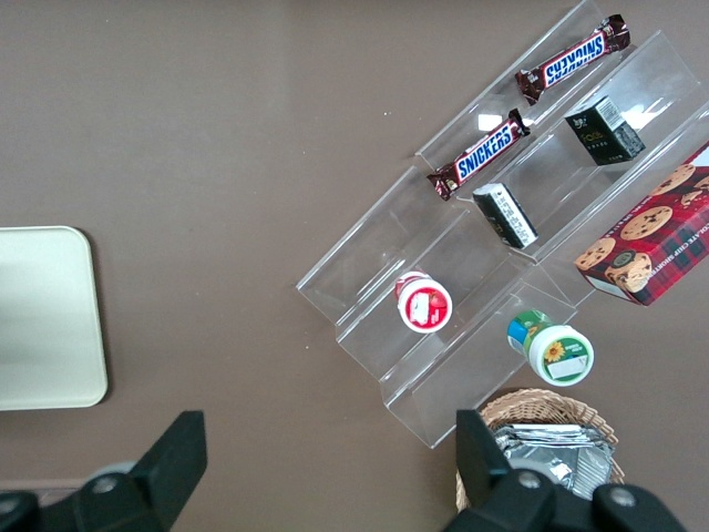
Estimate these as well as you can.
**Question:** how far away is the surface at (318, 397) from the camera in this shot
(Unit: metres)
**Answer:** Its depth is about 0.634 m.

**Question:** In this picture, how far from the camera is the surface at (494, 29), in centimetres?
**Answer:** Close to 57.5 cm.

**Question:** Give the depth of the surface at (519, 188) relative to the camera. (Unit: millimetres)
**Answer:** It's roughly 598 mm from the lens.

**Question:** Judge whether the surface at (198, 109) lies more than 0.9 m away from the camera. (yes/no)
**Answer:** no

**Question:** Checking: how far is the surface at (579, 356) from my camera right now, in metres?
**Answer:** 0.362 m or so.

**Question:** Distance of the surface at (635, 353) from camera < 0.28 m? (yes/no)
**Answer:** no

